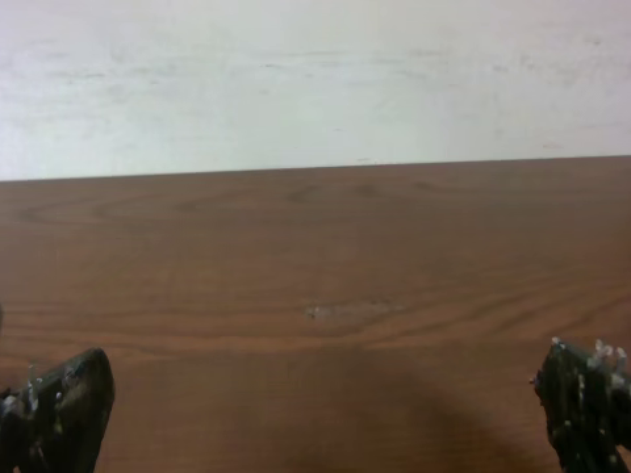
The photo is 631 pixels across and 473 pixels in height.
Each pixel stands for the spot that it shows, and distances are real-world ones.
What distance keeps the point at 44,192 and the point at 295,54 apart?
14.80 inches

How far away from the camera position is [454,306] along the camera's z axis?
0.35 m

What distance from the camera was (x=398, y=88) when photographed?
0.54m

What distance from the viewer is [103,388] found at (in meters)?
0.09

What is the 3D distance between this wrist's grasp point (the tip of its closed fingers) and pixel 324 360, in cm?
22.4

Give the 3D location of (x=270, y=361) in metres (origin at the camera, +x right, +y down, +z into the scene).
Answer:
(-0.033, 0.092, 0.312)

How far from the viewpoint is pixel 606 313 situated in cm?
34.3

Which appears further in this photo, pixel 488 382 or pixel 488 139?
pixel 488 139

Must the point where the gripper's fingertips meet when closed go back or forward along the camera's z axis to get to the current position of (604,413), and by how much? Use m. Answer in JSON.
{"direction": "back", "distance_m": 0.020}

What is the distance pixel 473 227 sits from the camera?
1.503 feet

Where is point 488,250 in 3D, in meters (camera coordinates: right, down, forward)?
(0.172, 0.014, 0.422)

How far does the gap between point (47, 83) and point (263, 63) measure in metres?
0.27

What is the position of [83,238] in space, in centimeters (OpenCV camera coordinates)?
(-25.2, 0.2, 46.3)

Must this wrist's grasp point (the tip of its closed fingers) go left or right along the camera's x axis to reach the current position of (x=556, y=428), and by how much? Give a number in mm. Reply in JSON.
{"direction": "right", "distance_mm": 51}

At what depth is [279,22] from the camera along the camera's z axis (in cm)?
50.3

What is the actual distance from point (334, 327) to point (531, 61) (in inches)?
17.22

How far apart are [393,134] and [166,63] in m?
0.30

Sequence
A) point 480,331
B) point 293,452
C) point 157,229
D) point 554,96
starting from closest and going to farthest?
point 293,452 → point 480,331 → point 157,229 → point 554,96

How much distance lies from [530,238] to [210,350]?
1.092 ft

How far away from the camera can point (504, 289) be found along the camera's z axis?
0.37 meters

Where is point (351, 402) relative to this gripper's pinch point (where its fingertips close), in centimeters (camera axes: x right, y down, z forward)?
(2.4, 7.5, 18.6)

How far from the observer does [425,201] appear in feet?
1.67

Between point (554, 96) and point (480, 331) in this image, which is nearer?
point (480, 331)

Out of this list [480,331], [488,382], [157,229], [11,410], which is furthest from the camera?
[157,229]

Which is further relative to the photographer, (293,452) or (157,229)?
(157,229)

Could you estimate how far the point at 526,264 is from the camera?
40.1 centimetres

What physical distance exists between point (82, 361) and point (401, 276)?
0.33 metres
